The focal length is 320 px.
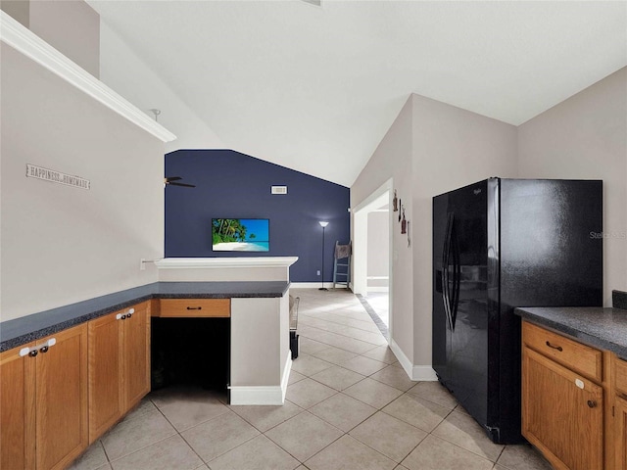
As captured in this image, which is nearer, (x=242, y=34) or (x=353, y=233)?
(x=242, y=34)

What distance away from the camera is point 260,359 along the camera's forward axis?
2.46 meters

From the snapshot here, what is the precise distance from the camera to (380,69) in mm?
2631

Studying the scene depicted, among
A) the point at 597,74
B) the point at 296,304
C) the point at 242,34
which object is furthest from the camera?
the point at 296,304

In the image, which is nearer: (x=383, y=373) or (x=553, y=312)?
(x=553, y=312)

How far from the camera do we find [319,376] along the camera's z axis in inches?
118

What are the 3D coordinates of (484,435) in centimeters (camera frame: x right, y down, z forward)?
(111, 130, 207)

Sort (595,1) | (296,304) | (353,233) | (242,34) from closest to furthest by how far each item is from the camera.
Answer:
1. (595,1)
2. (242,34)
3. (296,304)
4. (353,233)

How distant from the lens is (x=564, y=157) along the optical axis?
239cm

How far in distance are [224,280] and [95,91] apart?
1.75 m

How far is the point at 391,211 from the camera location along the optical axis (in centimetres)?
374

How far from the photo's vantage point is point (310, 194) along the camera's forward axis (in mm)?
8445

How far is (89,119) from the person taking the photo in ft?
7.38

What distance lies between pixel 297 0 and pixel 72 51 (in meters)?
1.73

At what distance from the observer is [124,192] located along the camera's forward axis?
266 cm

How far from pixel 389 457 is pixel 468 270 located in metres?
1.29

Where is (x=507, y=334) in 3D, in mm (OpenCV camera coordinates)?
(1210, 619, 1984)

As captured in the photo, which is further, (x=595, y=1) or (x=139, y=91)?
(x=139, y=91)

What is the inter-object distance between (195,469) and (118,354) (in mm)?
851

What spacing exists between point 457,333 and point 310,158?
4591 millimetres

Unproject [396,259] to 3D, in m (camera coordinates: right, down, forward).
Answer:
(0.93, 0.28, 3.58)

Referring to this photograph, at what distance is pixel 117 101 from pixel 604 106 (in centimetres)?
340

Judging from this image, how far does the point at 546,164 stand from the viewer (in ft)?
8.52
